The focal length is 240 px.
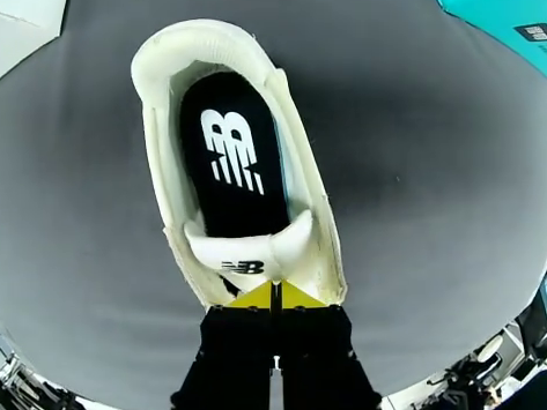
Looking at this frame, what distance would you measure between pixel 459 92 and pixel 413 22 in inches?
3.51

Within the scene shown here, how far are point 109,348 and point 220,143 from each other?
0.335 meters

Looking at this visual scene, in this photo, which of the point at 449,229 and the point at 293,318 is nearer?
the point at 293,318

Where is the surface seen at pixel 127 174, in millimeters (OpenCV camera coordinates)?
(-123, -24, 177)

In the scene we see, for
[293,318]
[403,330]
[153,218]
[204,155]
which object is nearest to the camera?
[293,318]

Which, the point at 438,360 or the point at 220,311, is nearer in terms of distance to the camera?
the point at 220,311

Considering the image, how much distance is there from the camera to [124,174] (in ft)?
0.579

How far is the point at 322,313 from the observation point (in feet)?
0.261

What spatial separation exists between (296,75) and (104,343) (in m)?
0.401

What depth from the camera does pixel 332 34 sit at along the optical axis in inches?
6.18

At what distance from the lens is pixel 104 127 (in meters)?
0.162

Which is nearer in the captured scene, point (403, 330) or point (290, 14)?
point (290, 14)

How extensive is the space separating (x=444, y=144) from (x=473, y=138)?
5.4cm

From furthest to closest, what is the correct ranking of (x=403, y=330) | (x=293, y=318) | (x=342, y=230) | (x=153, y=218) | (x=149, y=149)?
(x=403, y=330)
(x=342, y=230)
(x=153, y=218)
(x=149, y=149)
(x=293, y=318)

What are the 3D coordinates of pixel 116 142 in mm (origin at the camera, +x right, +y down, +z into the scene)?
(-131, -50, 167)

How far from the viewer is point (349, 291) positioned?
0.237m

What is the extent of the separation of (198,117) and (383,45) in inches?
6.59

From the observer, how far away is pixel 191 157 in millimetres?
144

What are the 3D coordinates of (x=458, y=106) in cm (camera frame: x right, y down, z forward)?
(19.5, -10.1, 18.5)

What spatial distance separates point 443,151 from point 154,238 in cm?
29.1

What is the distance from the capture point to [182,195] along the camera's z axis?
119mm

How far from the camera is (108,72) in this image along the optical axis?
5.76 inches

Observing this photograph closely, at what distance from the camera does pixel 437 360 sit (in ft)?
1.140
